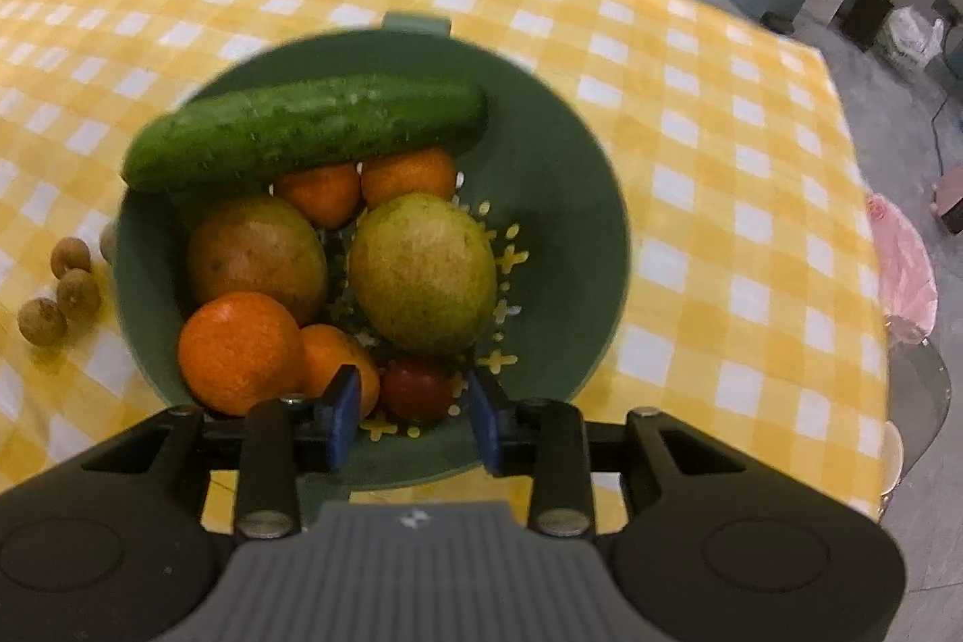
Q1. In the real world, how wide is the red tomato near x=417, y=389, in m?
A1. 0.030 metres

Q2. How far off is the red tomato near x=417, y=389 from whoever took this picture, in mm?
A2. 196 millimetres

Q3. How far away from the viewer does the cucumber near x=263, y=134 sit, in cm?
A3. 18.0 centimetres

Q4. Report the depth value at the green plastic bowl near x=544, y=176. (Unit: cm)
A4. 22.1 centimetres

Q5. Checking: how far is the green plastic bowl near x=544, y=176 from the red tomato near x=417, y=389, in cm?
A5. 10.9 centimetres

